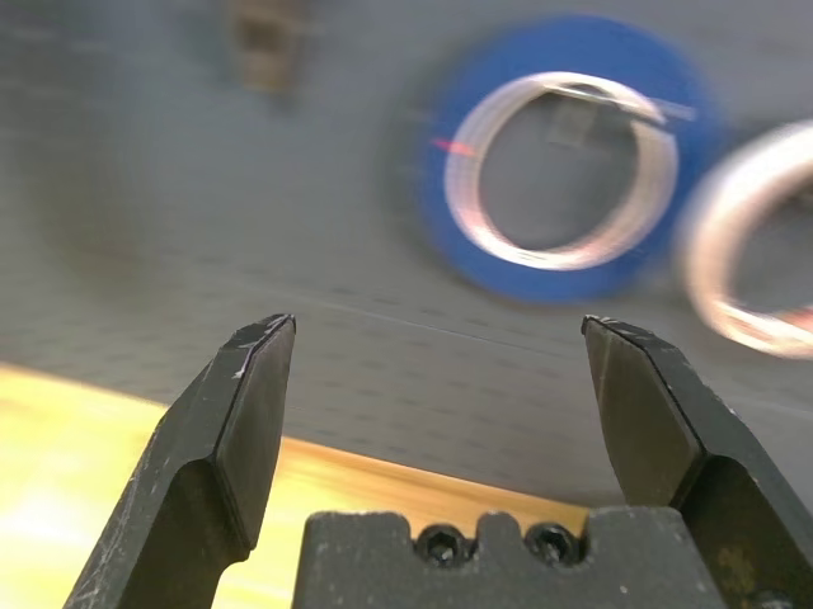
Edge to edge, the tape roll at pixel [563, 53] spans 106 millimetres.
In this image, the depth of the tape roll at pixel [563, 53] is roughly 182 millimetres.
